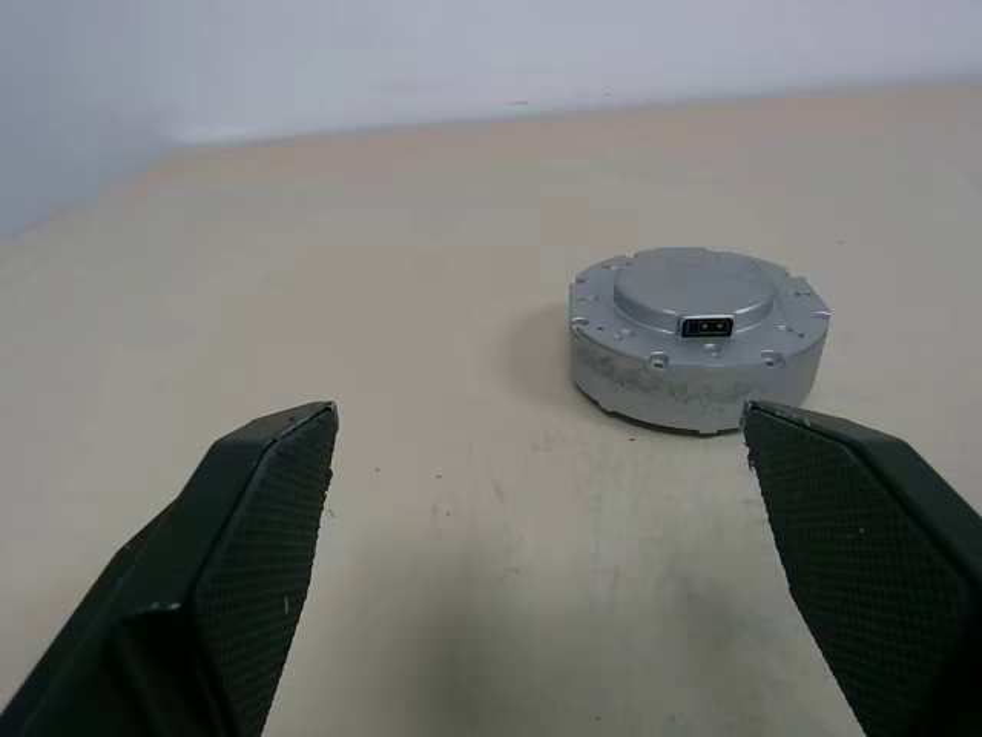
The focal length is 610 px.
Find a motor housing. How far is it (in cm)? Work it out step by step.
Pixel: (677, 392)
Edges: (569, 320), (819, 359)
Size in the image = √((819 − 569)² + (359 − 320)²) = 253 px
Physical size ≈ 7.7 cm
Distance = focal length × physical size / size in the image = 610 × 7.7 / 253 = 18.6 cm
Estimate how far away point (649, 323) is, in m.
0.19
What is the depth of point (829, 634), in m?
0.08
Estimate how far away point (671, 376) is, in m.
0.17
